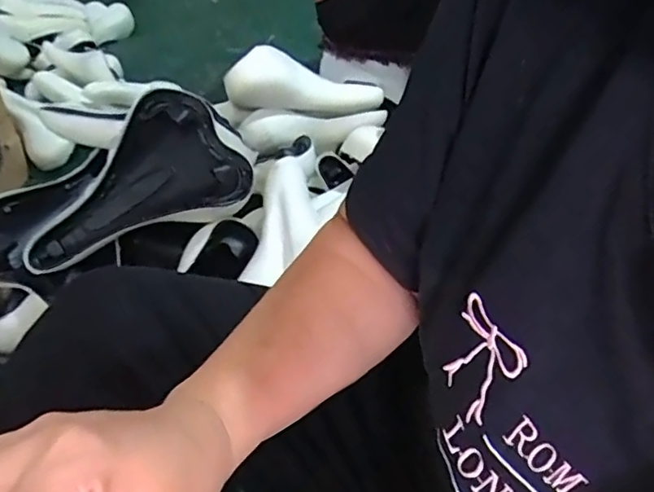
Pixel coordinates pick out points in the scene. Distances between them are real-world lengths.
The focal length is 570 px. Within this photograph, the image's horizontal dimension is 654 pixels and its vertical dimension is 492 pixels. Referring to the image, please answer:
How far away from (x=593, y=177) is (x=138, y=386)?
1.288 feet

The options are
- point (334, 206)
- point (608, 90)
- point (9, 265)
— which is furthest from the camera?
point (334, 206)

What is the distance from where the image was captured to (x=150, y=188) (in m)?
0.656

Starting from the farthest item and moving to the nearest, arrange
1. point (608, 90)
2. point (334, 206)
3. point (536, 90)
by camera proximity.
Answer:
point (334, 206) → point (536, 90) → point (608, 90)

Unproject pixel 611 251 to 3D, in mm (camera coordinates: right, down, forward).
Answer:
(103, 2, 206)

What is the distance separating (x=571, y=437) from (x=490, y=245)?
81 mm

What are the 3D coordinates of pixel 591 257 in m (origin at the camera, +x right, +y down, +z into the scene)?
(0.097, 0.004, 0.211)

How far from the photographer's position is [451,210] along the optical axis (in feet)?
0.883

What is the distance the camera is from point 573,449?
0.224 m

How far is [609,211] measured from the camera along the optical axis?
205 mm

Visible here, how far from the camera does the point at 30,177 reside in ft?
4.002

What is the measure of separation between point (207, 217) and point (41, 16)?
138.8 centimetres

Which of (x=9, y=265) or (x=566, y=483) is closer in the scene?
(x=566, y=483)

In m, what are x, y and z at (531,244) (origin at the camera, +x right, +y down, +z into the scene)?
(0.079, 0.000, 0.222)

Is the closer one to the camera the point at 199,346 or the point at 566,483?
the point at 566,483

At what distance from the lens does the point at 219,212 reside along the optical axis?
650 mm

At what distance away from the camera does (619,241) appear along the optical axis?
20.4 cm

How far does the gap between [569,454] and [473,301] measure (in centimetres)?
6.9

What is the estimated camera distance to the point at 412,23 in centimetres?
123.4

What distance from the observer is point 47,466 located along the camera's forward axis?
20.9cm

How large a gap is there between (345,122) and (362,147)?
14.0cm

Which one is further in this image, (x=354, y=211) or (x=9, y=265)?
(x=9, y=265)

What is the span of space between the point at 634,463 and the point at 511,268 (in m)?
0.083
